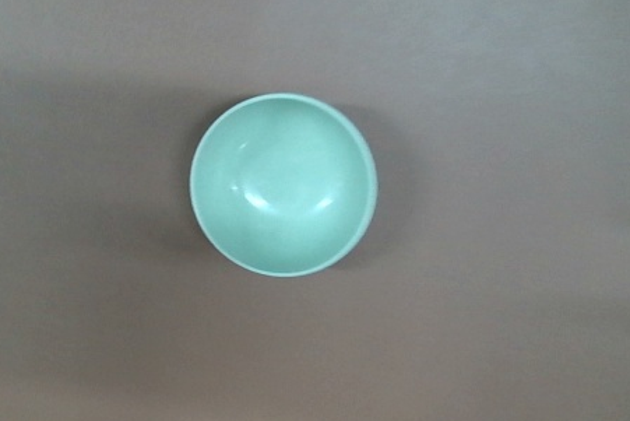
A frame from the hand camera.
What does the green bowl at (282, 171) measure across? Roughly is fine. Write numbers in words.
fourteen centimetres

